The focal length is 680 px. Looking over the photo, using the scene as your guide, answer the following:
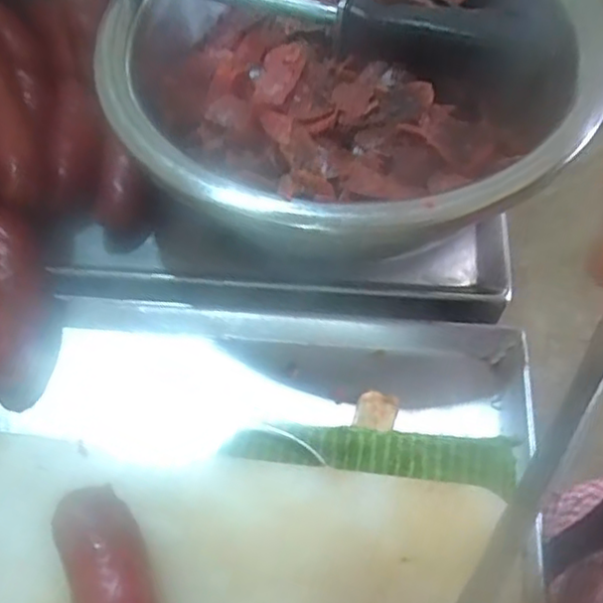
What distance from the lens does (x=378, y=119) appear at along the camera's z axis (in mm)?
389

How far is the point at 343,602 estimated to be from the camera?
1.080 feet

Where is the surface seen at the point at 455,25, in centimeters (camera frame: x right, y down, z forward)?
(8.4, -15.1, 38.3)

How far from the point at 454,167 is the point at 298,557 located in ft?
0.725

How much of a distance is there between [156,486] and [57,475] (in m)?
0.055

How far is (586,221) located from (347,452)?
41.26 inches

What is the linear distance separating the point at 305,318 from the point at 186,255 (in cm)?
9.0

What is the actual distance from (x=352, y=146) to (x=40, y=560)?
0.274m

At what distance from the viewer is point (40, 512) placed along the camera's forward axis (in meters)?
0.350

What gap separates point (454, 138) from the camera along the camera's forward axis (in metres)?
0.381

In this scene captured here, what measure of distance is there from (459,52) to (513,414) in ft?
0.674

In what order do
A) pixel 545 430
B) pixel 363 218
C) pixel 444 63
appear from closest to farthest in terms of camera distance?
1. pixel 363 218
2. pixel 444 63
3. pixel 545 430

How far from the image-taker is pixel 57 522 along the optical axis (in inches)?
12.31

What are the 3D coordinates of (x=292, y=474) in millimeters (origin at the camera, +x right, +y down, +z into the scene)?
(-5, 91, 359)

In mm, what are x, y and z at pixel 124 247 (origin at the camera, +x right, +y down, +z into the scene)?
(-115, -35, 443)

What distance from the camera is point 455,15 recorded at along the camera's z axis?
389mm

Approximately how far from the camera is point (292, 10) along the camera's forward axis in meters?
0.396

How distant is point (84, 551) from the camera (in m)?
0.304

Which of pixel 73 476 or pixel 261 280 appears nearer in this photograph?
pixel 73 476

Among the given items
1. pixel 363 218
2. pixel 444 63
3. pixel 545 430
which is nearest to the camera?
pixel 363 218

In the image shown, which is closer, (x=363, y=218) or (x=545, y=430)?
(x=363, y=218)

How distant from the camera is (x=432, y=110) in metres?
0.381
